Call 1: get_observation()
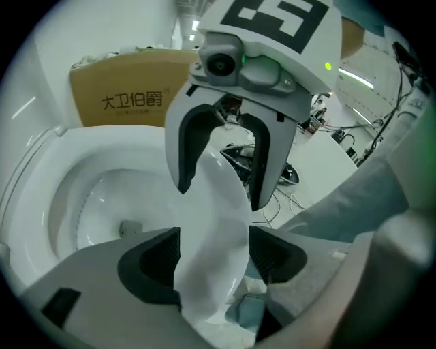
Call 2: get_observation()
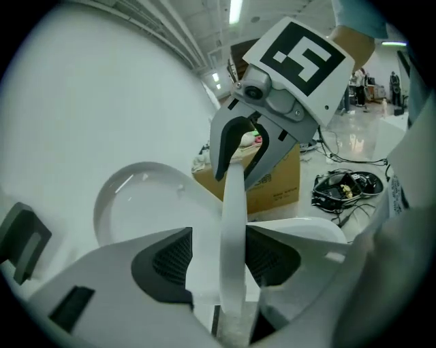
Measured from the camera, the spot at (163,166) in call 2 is 30.4 cm away.
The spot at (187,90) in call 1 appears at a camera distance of 8.4 cm.
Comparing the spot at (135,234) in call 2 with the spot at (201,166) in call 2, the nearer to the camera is the spot at (135,234) in call 2.
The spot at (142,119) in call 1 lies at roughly 44.8 cm from the camera.
